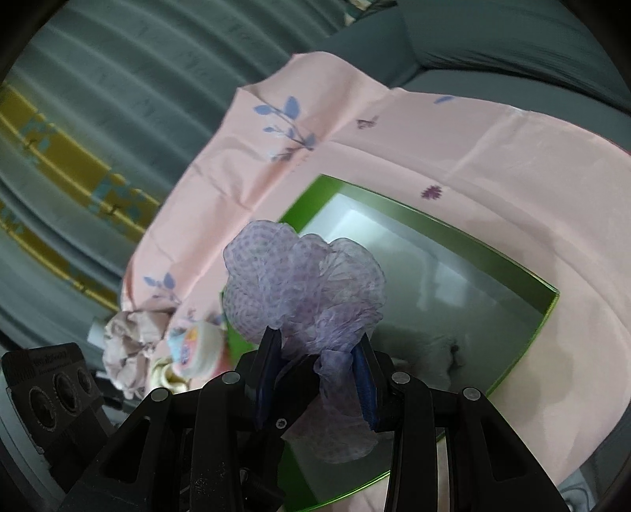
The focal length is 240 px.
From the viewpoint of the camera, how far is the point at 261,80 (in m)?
0.763

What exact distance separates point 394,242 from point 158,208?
42.20 inches

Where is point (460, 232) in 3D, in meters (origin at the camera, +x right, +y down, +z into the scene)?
(0.086, -0.022, 0.123)

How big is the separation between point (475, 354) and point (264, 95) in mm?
619

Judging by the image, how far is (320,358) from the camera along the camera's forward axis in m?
0.105

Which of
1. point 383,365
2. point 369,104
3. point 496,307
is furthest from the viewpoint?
point 369,104

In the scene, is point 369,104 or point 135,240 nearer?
point 369,104

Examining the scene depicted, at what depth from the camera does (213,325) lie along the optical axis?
0.753ft

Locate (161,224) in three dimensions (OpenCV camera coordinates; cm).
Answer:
(-42.4, -12.5, 57.7)

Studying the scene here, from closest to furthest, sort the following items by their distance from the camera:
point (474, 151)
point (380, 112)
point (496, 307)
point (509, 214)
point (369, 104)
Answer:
point (496, 307)
point (509, 214)
point (474, 151)
point (380, 112)
point (369, 104)

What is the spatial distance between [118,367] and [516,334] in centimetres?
91.8

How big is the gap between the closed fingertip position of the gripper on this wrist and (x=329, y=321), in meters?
0.030

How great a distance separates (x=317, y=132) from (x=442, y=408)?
0.569 meters

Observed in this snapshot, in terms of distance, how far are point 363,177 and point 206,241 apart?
442 mm

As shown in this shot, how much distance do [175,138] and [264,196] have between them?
2.002 feet

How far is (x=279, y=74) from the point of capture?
47.6cm

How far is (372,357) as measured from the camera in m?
0.091

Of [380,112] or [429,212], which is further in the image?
[380,112]

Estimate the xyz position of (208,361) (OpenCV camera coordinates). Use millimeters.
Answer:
(-99, 86, 201)

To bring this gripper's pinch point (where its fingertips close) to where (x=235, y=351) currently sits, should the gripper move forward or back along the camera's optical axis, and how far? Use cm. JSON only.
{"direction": "forward", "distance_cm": 8.9}

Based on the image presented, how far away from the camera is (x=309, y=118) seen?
47.6cm

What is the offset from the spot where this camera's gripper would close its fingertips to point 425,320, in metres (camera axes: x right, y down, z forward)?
(0.090, 0.006, 0.052)

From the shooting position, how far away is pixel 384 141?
0.354 meters

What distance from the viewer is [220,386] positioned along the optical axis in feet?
0.231

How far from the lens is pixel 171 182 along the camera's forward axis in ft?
2.855

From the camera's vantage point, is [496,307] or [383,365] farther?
[496,307]

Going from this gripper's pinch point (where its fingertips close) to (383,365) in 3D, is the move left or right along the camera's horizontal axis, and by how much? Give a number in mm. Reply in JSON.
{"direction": "right", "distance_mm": 26}
